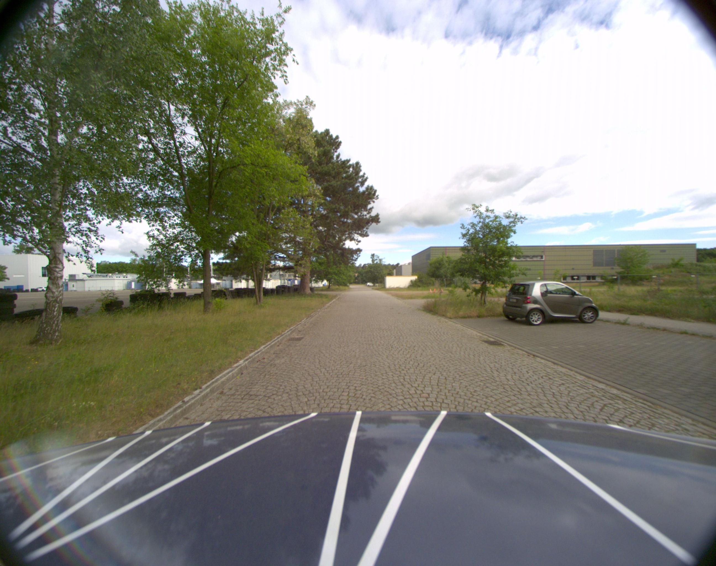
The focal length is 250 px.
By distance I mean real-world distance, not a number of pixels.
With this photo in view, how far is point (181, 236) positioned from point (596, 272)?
8638 centimetres

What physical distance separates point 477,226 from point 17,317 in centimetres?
1839

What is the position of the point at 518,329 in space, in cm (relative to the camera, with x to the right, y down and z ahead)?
(581, 157, 917)

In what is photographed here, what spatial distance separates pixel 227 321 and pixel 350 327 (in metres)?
4.27

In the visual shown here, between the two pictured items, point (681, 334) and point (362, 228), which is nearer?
point (681, 334)

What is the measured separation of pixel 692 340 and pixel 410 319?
8202 mm

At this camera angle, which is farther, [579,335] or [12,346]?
[579,335]

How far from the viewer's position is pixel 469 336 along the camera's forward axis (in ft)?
27.5

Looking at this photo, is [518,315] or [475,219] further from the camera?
[475,219]

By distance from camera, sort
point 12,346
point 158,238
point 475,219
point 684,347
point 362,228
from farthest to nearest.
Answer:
point 362,228 > point 475,219 > point 158,238 > point 684,347 > point 12,346

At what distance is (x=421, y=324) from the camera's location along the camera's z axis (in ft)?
33.6

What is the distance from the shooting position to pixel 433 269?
169 ft

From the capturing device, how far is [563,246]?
63.9 m

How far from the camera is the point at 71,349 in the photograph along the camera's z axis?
5456mm

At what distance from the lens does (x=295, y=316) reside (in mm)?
11207

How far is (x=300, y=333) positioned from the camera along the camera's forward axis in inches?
354

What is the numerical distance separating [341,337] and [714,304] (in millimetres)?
13832

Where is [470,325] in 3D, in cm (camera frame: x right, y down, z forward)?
(448, 159, 1013)

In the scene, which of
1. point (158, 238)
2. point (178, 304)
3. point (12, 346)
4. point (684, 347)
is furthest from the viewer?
point (178, 304)

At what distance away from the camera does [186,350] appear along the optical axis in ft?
17.5

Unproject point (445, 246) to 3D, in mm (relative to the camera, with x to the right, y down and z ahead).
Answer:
(21873, -9978, 63928)

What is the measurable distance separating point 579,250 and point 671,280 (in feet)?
69.6

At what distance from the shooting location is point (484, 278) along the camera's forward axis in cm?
1219
